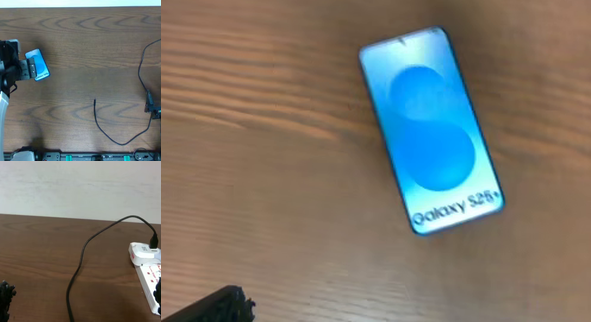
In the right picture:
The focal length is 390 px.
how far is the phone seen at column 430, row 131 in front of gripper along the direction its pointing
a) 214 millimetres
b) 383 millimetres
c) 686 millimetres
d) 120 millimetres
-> a
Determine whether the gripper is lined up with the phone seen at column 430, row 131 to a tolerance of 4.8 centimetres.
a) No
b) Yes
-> b
